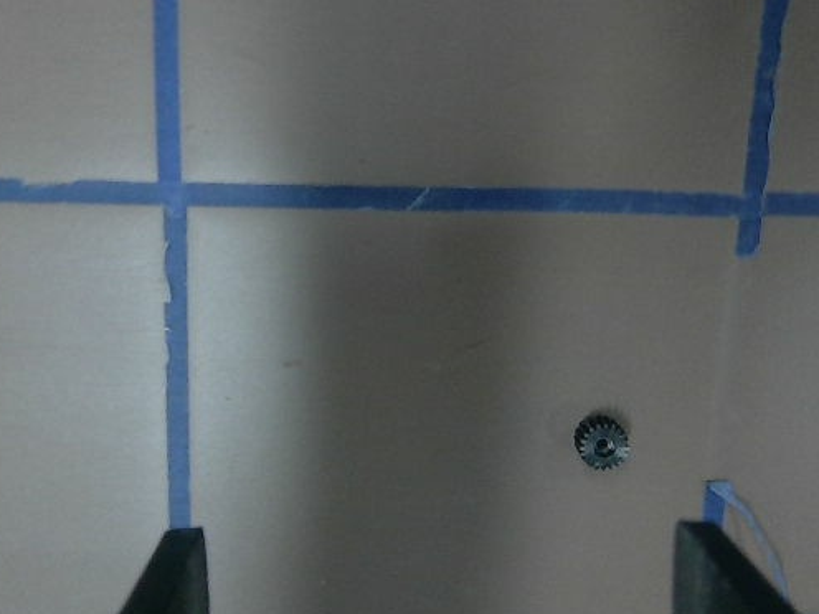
The off-center distance of the gear from the gripper centerline is 8 centimetres right.
Counting only the direction the gripper points, the gear is ahead of the jaw tips by 17 centimetres.
